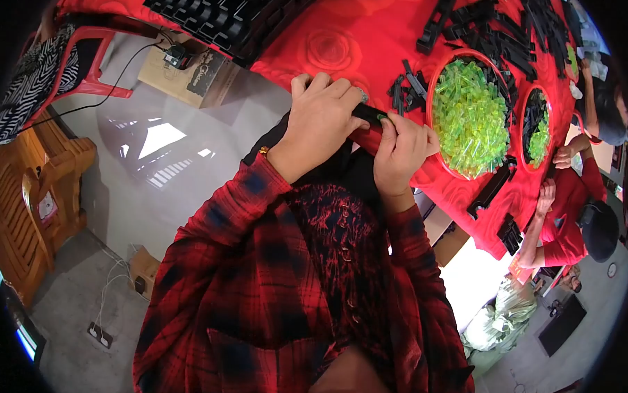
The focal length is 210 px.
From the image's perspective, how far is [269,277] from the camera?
0.601 ft

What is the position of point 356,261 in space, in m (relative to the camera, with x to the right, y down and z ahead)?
(0.055, 0.085, 0.267)

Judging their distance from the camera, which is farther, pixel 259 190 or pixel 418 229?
pixel 418 229

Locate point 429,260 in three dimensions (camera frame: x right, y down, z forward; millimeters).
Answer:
(204, 113, 328)

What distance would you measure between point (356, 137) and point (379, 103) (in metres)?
0.073

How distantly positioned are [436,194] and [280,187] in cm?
32.7

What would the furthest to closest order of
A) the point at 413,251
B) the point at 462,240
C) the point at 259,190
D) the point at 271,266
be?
the point at 462,240, the point at 413,251, the point at 259,190, the point at 271,266

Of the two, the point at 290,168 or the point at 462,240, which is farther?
the point at 462,240

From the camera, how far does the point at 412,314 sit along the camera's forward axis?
19.3cm

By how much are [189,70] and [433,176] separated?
0.744m

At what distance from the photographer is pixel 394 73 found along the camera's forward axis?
287mm

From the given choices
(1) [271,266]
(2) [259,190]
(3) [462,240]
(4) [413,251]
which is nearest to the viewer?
(1) [271,266]

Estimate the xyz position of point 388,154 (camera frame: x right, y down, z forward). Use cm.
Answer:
(10.6, -5.9, 28.8)

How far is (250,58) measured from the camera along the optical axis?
0.240m

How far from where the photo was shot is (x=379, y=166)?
304 mm

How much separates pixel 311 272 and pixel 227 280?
0.086 metres

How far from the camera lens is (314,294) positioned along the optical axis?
0.604 feet

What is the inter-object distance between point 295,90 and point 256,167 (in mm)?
113

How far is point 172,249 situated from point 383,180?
316 millimetres

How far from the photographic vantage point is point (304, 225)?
0.989 feet

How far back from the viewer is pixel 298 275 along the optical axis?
19.6 cm

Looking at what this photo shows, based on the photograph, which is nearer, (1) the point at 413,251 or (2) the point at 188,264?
(2) the point at 188,264

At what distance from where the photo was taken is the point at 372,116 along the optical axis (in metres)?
0.307
